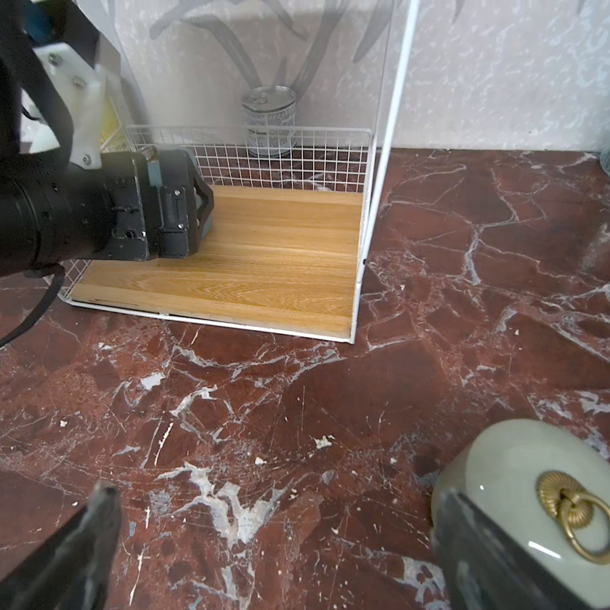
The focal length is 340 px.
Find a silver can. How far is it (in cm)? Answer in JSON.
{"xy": [269, 102], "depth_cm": 46.0}
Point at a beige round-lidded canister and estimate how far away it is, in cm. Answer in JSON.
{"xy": [547, 488], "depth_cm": 15.6}
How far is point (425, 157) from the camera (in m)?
0.462
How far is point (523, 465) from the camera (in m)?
0.166
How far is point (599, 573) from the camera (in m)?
0.141
